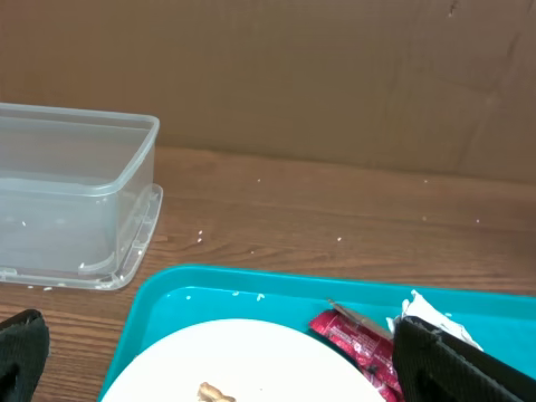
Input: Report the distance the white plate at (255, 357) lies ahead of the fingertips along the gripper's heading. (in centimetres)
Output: around 11.5 cm
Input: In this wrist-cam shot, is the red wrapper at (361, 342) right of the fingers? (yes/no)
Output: yes
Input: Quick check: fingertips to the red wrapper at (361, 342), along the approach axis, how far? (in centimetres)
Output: around 12.8 cm
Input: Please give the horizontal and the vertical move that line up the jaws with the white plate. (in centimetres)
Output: right by 2.4 cm; down by 14.4 cm
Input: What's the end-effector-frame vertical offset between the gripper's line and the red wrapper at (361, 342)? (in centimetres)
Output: down by 14.3 cm
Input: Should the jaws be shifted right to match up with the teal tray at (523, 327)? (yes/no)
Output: yes
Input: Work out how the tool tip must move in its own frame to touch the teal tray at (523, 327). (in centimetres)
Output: right by 27.0 cm; down by 17.0 cm; forward by 16.9 cm
